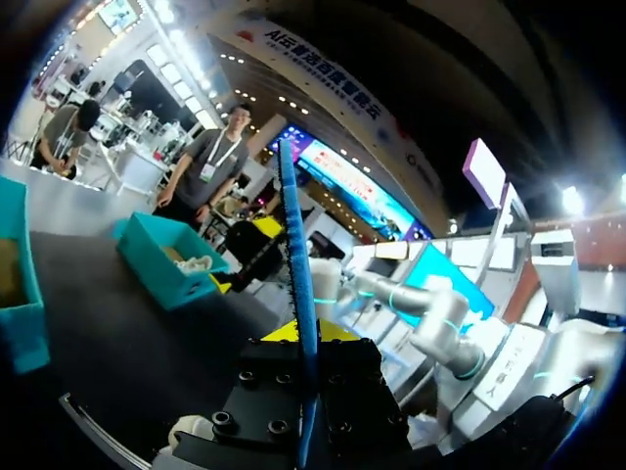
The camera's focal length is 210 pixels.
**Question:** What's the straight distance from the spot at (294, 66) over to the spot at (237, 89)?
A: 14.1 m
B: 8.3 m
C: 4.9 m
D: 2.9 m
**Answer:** D

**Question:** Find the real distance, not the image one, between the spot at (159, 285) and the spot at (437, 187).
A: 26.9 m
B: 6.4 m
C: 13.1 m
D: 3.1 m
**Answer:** B

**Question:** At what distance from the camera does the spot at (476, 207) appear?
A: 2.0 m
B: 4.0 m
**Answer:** B

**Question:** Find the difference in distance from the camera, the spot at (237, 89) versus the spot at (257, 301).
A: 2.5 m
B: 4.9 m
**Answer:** B

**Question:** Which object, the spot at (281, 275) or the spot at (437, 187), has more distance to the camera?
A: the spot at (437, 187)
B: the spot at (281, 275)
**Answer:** A

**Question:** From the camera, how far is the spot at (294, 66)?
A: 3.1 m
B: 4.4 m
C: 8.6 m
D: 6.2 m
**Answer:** B

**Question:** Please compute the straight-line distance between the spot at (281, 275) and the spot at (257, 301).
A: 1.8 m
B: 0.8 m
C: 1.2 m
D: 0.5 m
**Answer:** B

